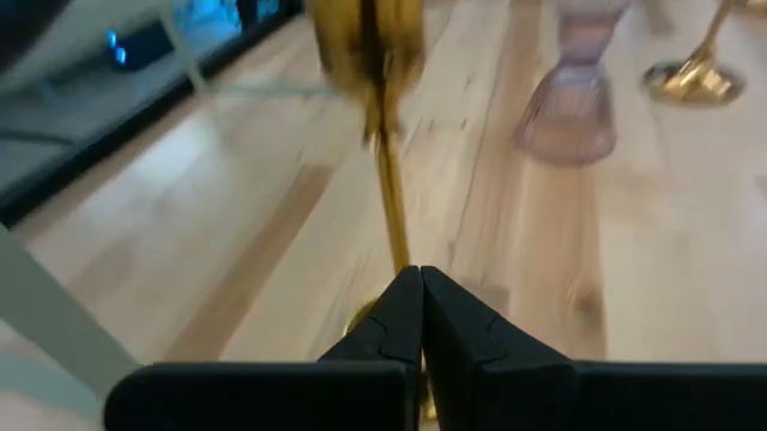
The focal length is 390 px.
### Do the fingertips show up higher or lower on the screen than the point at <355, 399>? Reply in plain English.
In the photo, the fingertips appear higher than the point at <355, 399>.

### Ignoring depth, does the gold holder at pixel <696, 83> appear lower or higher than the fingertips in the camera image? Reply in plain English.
In the camera image, the gold holder at pixel <696, 83> appears higher than the fingertips.

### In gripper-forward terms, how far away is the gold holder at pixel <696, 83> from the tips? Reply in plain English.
Close to 8.7 in.

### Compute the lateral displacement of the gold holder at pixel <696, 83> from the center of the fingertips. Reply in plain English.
9.1 in to the right, roughly.

